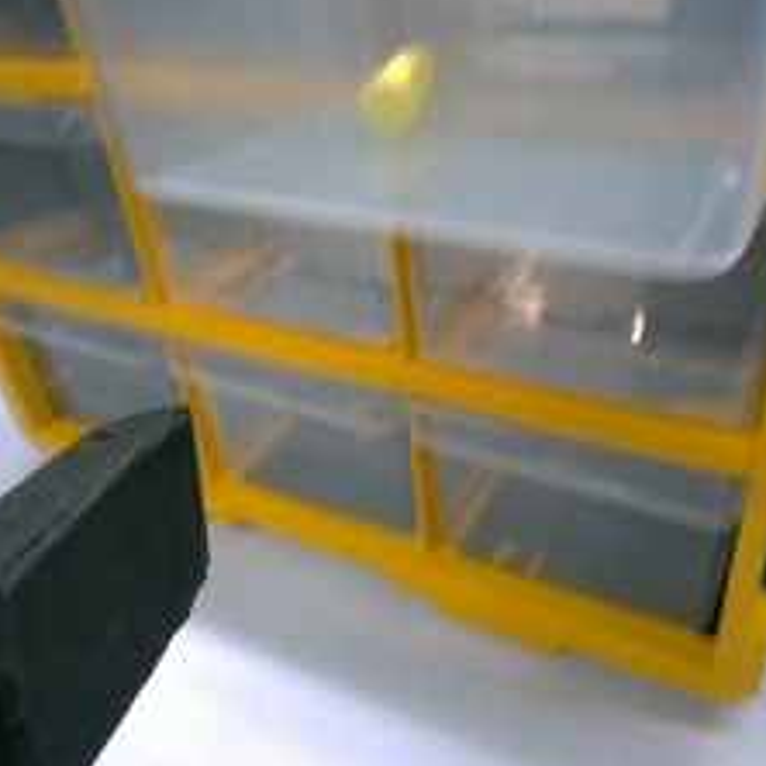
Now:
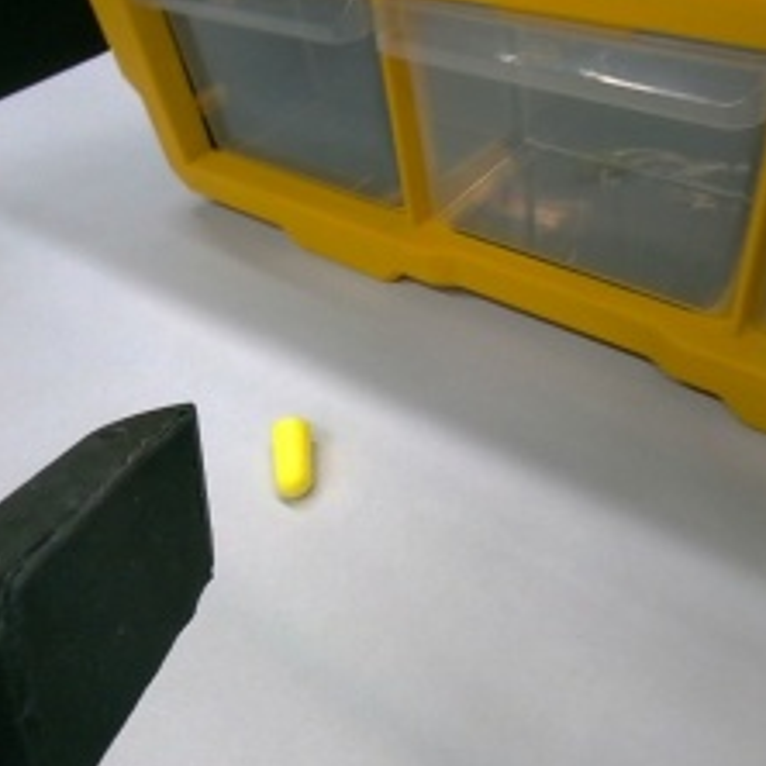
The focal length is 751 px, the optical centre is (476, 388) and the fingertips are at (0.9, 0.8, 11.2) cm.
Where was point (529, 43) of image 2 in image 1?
[264, 376]
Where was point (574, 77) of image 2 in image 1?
[290, 399]
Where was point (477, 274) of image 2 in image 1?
[258, 514]
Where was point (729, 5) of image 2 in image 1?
[365, 367]
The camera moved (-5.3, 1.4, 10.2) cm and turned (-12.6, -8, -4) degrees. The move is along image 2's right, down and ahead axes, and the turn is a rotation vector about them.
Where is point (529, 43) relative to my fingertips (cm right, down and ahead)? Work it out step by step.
In image 1: (264, 376)
Lens distortion: small
With the camera's turn undone = (264, 376) rotated by (12.6, 8, 4) degrees = (376, 199)
Shift in y = 199 - 43 = 156 px
Pixels from centre = 199 - 388 = -189 px
Depth = (focal length · move down - pixels from centre · move ahead) / shift = (751 · 1.4 - (-189) · 10.2) / 156 = (1051.4 - (-1927.8)) / 156 = 2979.2 / 156 = 19.1 cm
Right of the camera = (x - centre x) · depth / focal length = (529 - 476) · 19.1 / 751 = 1.3 cm
Down from the camera = (y - centre y) · depth / focal length = (43 - 388) · 19.1 / 751 = -8.8 cm
Offset = (right, down, depth) - fingertips = (1.3, -8.8, 19.1) - (0.9, 0.8, 11.2) = (0.4, -9.6, 7.9) cm
Between the fingers? no
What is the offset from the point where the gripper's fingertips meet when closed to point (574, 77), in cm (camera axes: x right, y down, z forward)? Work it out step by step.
In image 1: (290, 399)
Lens distortion: small
With the camera's turn undone = (290, 399) rotated by (12.6, 8, 4) degrees = (401, 224)
Shift in x = 401 - 574 = -173 px
Pixels from centre = 401 - 476 = -75 px
Depth = (focal length · move right - pixels from centre · move ahead) / shift = (751 · (-5.3) - (-75) · 10.2) / (-173) = (-3980.3 - (-765)) / (-173) = -3215.3 / (-173) = 18.6 cm
Right of the camera = (x - centre x) · depth / focal length = (574 - 476) · 18.6 / 751 = 2.4 cm
Down from the camera = (y - centre y) · depth / focal length = (77 - 388) · 18.6 / 751 = -7.7 cm
Offset = (right, down, depth) - fingertips = (2.4, -7.7, 18.6) - (0.9, 0.8, 11.2) = (1.5, -8.5, 7.4) cm
Between the fingers? no
